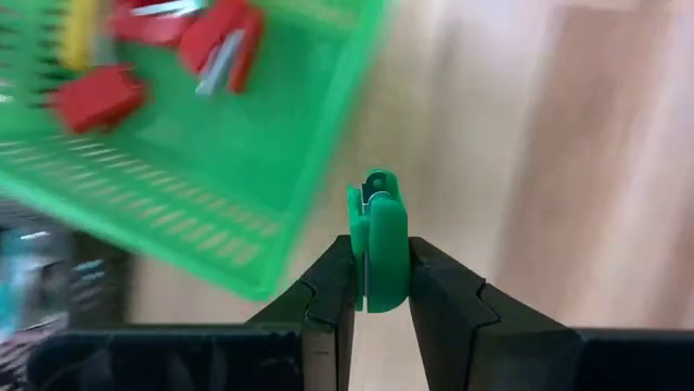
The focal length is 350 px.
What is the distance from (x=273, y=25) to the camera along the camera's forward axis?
15.7cm

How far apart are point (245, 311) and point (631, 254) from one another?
0.19 meters

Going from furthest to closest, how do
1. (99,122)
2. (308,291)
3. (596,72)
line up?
(99,122), (596,72), (308,291)

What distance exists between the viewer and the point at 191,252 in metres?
0.12

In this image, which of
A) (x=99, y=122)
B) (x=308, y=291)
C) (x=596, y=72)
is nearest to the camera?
(x=308, y=291)

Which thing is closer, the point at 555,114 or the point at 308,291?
the point at 308,291

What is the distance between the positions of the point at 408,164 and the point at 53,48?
16.8 centimetres

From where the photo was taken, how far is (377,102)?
0.16m

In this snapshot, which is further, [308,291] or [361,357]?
[361,357]

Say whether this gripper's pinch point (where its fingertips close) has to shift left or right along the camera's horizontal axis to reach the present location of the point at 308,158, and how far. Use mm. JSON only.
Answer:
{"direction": "left", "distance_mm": 30}

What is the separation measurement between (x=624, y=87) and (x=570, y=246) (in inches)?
2.78

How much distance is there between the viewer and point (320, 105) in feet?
0.53

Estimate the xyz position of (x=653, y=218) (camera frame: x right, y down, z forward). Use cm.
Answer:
(13.3, 0.8, 15.2)

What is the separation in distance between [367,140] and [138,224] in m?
0.10

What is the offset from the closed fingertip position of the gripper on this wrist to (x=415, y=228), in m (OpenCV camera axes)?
(0.021, -0.005, 0.058)

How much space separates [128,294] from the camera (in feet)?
0.64

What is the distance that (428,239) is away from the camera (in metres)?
0.17

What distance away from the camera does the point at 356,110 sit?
0.16m

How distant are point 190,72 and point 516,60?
5.81 inches

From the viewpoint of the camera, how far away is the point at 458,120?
15.6 cm

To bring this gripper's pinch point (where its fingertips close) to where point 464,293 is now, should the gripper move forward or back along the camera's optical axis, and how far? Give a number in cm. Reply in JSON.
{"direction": "back", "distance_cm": 3.9}

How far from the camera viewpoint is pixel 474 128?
0.16 meters

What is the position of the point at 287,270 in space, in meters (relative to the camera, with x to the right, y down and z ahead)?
(-0.032, 0.037, 0.182)

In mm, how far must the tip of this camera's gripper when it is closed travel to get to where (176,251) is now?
73

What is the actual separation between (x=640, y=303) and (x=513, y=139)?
0.10 meters

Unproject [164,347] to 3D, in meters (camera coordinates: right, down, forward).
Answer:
(-0.018, 0.014, 0.034)
